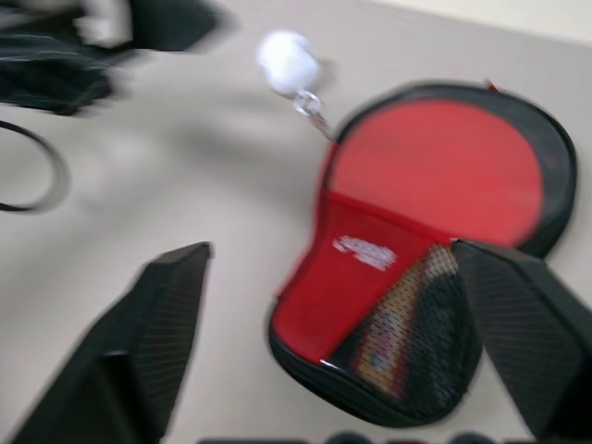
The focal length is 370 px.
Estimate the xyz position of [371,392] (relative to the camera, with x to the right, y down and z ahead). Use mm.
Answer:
(46, 98, 207)

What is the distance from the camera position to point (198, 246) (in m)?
0.101

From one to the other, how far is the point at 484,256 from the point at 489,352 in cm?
2.2

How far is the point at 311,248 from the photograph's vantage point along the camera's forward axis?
0.265m

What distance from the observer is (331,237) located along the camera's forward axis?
0.870ft

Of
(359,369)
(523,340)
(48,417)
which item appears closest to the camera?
(48,417)

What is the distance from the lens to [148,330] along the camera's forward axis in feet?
0.211

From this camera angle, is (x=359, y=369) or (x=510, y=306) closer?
(x=510, y=306)

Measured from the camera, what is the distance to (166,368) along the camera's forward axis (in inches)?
2.77

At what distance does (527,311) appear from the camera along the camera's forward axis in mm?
71

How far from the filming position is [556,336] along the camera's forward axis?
0.209 ft

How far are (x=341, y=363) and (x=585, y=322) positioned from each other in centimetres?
17.1

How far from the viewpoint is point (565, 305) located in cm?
6.6

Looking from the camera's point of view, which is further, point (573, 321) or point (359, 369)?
point (359, 369)

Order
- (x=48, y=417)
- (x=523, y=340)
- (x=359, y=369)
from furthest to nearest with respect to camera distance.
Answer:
(x=359, y=369) → (x=523, y=340) → (x=48, y=417)

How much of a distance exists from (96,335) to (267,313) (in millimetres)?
196

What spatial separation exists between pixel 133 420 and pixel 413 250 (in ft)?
0.726

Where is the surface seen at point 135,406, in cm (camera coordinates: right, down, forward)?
(-2.8, 3.3, 6.4)

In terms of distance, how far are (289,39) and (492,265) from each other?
1.153 feet

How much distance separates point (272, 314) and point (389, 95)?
0.229m

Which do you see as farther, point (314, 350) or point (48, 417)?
point (314, 350)

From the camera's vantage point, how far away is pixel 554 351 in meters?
0.064

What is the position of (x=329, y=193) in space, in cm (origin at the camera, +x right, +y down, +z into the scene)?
(3.0, -2.2, 28.4)
